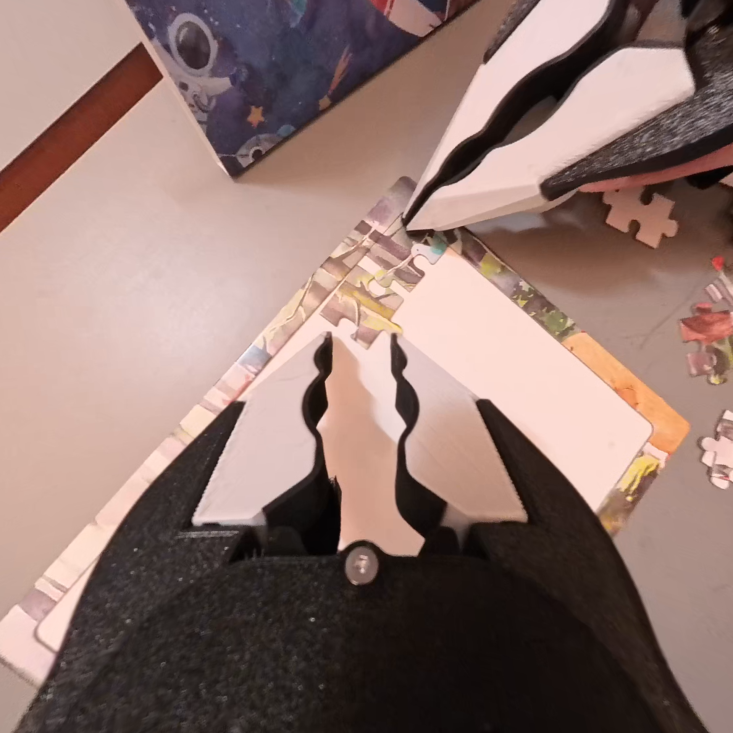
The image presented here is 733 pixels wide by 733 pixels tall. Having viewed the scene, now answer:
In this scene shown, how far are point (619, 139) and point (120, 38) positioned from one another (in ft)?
0.775

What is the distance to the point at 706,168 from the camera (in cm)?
10.8

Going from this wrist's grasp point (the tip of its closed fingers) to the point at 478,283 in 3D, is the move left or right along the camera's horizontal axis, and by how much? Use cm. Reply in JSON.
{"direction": "right", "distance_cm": 6.2}

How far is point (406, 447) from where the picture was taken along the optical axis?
79mm

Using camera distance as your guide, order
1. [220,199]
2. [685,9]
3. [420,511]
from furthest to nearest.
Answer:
[220,199] > [685,9] > [420,511]

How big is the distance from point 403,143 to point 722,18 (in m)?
0.118

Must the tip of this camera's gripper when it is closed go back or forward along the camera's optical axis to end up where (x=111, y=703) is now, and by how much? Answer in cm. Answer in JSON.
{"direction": "back", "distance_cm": 11.4}

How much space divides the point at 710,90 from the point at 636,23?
0.162 feet

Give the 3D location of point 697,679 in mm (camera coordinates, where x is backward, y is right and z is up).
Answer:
(-169, 182, -172)

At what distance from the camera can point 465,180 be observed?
0.423 ft

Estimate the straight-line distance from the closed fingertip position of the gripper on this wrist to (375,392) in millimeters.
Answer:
30

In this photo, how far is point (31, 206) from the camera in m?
0.150

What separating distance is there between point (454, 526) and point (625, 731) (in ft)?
0.105

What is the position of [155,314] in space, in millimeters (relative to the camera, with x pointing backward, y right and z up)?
(-153, -105, 26)

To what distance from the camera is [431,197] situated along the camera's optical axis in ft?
0.462

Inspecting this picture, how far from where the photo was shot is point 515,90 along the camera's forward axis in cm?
11.5

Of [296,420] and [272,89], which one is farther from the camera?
[272,89]

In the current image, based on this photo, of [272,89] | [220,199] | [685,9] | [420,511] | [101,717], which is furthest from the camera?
[220,199]

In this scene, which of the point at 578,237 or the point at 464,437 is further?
the point at 578,237

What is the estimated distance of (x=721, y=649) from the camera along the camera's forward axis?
17.1 centimetres

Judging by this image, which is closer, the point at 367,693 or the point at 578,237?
the point at 367,693

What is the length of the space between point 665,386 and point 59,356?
1.052ft

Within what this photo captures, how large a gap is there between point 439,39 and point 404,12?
1.27 inches

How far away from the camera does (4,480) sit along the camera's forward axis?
5.63 inches

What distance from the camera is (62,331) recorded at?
0.149 m

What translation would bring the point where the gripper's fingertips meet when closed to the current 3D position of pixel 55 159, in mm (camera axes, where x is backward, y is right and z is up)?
(-1, -155, 89)

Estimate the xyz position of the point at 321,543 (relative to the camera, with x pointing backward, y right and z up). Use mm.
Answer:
(-154, -23, -89)
